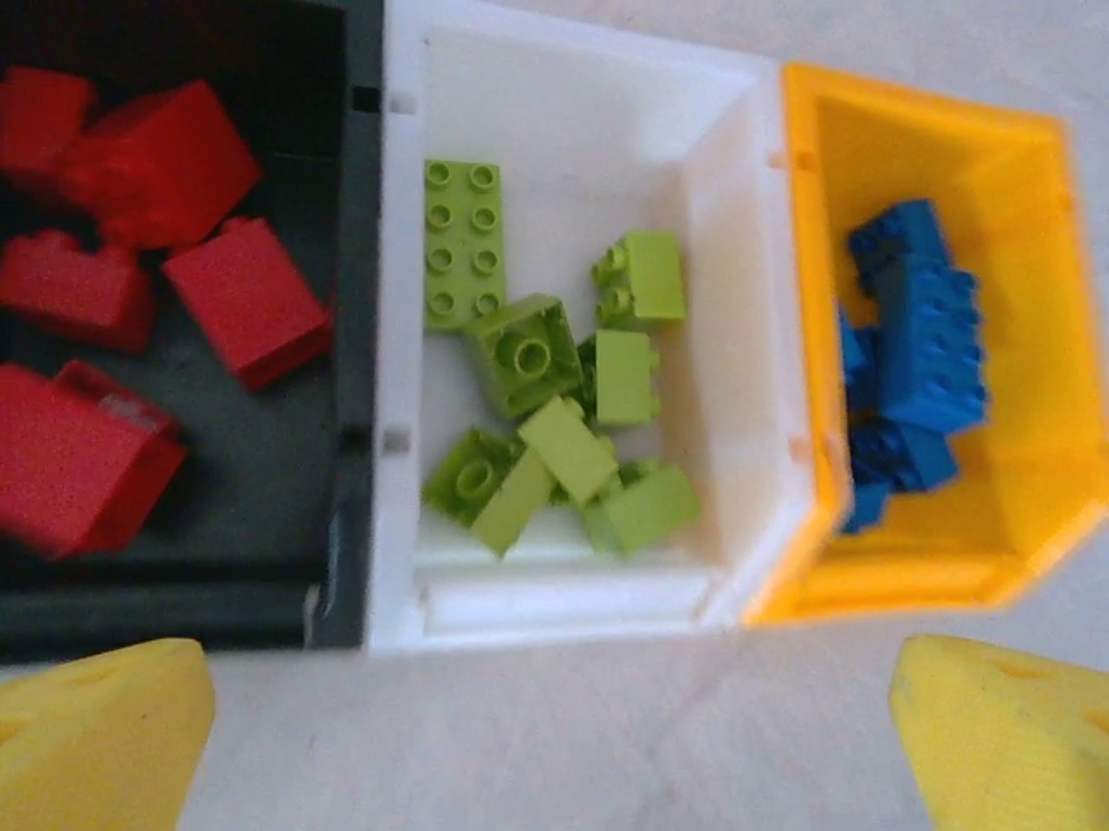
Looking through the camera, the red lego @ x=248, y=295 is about 8 inches away.
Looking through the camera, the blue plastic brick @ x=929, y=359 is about 10 inches away.
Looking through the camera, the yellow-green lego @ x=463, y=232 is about 10 inches away.
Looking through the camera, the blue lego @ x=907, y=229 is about 11 inches away.
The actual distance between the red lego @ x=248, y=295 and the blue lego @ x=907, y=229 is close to 10 inches.
